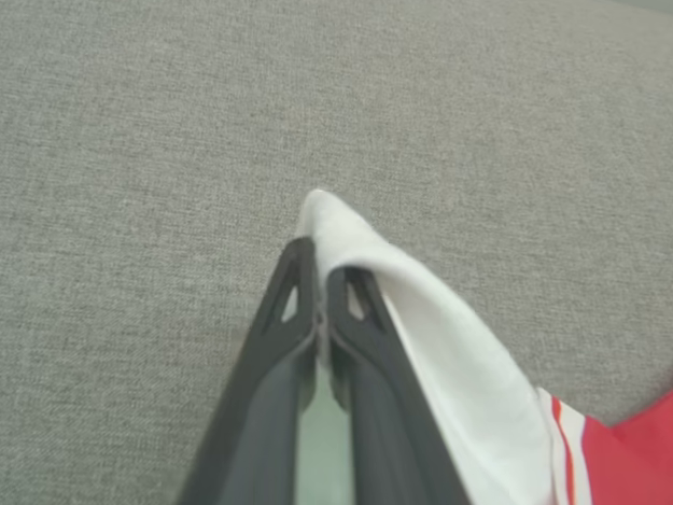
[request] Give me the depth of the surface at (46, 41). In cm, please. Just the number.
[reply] 21.5
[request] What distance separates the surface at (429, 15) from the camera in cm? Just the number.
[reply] 30.6
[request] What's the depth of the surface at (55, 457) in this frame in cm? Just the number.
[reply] 14.2
